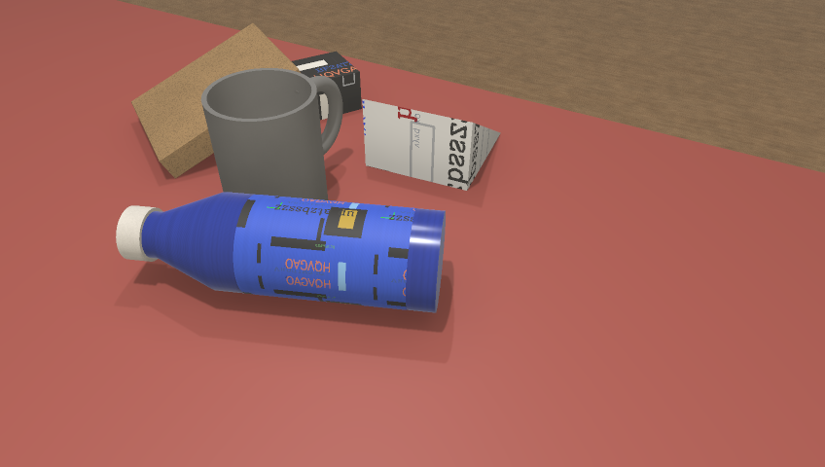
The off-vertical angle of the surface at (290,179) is 0 degrees.
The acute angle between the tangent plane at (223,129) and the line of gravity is 0 degrees.
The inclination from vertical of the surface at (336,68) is 90 degrees.
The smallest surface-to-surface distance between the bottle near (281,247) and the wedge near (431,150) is 3.0 inches.
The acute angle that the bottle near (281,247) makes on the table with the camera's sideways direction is 7 degrees.
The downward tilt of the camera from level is 40 degrees.
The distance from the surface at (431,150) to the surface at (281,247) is 5.7 inches.
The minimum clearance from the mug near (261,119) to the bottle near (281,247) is 0.4 inches.
